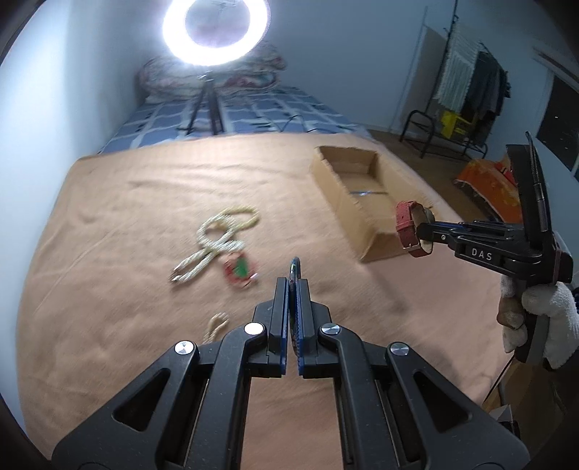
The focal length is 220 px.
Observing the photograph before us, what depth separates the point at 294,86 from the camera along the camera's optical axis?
1.39 meters

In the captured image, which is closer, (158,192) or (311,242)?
(311,242)

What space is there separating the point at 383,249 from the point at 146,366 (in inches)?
13.43

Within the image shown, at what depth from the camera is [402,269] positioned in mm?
321

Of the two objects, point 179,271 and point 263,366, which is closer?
point 263,366

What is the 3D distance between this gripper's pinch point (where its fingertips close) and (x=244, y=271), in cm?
16.1

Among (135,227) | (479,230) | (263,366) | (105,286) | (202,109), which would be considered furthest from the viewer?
(202,109)

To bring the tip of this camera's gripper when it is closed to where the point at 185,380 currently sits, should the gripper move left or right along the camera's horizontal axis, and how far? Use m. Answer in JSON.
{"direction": "left", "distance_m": 0.032}

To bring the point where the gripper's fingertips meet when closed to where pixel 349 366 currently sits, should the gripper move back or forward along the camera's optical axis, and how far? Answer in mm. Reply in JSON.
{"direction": "back", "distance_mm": 72}

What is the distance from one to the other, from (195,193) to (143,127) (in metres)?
0.54

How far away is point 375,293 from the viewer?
0.28 m

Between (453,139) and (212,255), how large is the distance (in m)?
2.51

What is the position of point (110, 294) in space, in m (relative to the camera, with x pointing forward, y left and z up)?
(0.212, 0.235, -0.086)

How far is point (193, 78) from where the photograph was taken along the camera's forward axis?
0.84 metres

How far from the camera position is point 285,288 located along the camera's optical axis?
111 mm

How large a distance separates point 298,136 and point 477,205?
1608mm

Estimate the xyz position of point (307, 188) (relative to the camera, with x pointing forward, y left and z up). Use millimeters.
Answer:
(435, -35, 78)

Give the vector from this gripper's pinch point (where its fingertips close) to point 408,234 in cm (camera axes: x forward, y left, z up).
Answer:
(6.2, -11.4, 2.9)

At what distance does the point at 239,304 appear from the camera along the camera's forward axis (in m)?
0.25

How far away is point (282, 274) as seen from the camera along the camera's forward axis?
28.7 cm

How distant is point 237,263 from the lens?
28.7cm

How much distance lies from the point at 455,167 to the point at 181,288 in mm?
2501

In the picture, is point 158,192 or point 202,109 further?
point 202,109

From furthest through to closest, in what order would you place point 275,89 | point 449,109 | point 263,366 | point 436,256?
point 449,109 > point 275,89 > point 436,256 > point 263,366

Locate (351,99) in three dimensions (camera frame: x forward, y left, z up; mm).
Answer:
(1704, -551, 1156)

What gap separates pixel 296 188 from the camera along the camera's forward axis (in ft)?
1.41

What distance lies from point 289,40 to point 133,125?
49.66 inches
